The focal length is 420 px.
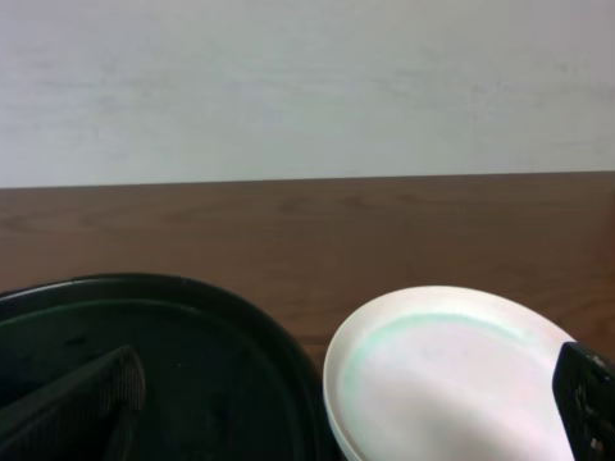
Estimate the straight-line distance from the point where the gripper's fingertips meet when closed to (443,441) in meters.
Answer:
0.21

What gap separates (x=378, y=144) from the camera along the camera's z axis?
59.5 cm

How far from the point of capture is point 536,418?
266 mm

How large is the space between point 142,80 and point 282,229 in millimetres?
267

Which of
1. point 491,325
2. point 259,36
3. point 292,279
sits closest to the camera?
point 491,325

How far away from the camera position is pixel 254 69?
1.774 ft

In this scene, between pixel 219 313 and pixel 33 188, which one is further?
pixel 33 188

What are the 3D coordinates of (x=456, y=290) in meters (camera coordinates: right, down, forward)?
(0.125, 0.050, 0.339)

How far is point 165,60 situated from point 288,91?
15.7cm

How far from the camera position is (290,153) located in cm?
59.9

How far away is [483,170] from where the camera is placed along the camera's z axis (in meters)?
0.62

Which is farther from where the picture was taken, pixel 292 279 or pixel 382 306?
pixel 292 279

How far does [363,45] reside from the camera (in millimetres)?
528

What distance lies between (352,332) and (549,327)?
0.485 feet

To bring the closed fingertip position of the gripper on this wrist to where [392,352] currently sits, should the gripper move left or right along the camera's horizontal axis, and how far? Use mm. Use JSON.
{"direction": "right", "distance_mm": 59}

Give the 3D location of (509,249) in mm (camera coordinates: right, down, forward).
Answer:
(228, 21, 452)

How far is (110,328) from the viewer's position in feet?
1.18

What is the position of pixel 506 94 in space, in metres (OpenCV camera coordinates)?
(0.281, -0.193, 0.562)

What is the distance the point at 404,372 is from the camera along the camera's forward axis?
0.30 metres

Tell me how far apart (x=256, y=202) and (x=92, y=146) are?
0.786 feet

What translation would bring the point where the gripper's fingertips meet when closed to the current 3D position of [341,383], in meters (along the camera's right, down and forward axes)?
(0.016, 0.072, 0.194)

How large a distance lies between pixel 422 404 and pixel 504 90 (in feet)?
1.53

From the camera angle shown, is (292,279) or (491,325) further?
(292,279)

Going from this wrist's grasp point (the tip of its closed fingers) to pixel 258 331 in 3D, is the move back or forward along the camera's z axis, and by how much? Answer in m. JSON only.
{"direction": "forward", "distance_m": 0.244}

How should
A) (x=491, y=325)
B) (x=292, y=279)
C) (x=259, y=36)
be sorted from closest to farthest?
(x=491, y=325) → (x=292, y=279) → (x=259, y=36)

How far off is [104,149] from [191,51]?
0.18m

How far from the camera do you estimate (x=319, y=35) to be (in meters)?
0.52
